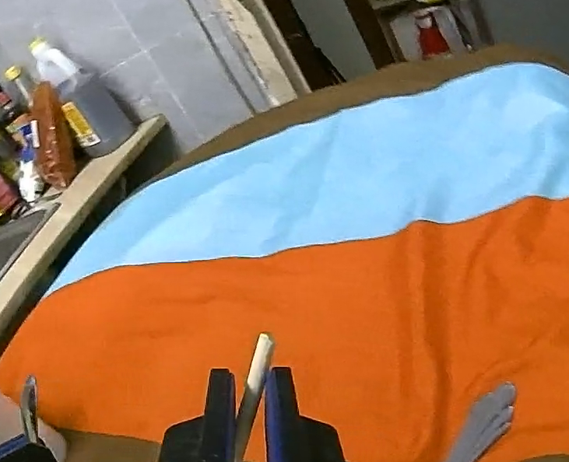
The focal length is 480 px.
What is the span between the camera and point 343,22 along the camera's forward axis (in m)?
1.82

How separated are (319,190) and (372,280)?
10.8cm

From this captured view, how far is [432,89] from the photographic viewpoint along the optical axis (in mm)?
376

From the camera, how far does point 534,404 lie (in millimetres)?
174

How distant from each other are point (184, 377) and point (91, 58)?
724 millimetres

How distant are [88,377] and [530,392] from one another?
0.29 m

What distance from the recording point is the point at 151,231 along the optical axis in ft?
1.39

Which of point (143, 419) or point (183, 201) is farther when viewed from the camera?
point (183, 201)

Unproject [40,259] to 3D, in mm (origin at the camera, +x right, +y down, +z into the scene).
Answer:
(-328, 35, 586)

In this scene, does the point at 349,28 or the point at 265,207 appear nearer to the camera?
the point at 265,207

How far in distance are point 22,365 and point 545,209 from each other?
436mm

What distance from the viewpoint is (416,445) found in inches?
7.39

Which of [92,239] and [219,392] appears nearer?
[219,392]

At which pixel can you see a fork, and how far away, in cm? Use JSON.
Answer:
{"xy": [464, 461], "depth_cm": 16.9}

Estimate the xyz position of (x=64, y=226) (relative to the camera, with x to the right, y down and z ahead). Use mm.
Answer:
(-310, -9, 631)

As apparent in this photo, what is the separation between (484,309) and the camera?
0.737 feet

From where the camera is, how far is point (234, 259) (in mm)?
353

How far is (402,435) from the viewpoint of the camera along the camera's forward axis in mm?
194

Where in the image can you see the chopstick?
[258, 383]
